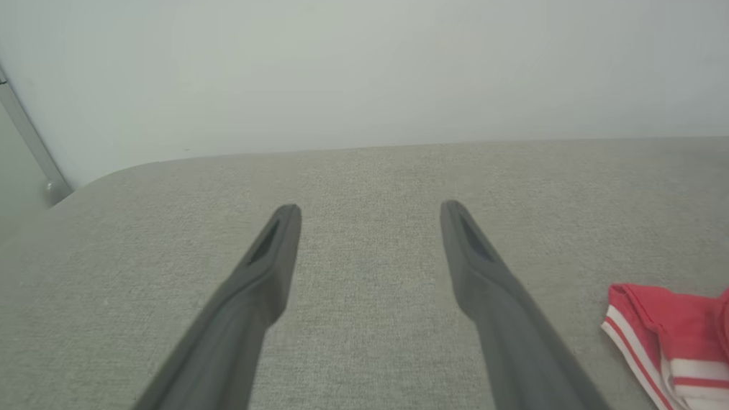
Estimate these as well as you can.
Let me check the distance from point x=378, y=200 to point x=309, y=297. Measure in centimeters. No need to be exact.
about 12cm

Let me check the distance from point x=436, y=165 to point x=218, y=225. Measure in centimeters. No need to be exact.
about 23cm

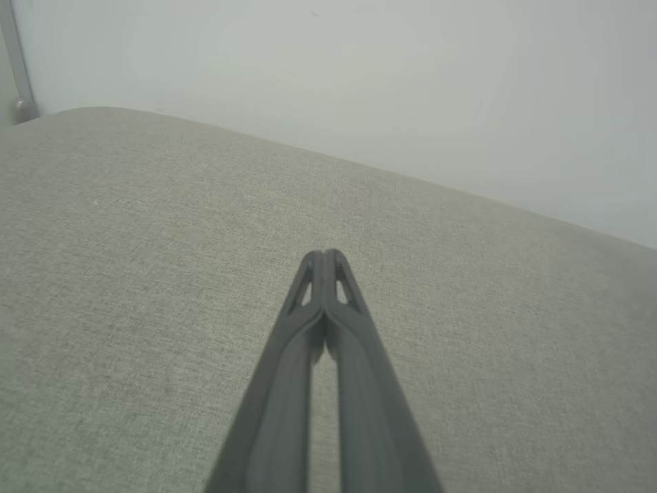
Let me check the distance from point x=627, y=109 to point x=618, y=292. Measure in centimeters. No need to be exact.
about 42cm

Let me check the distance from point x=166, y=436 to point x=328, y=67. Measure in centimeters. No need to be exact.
about 58cm

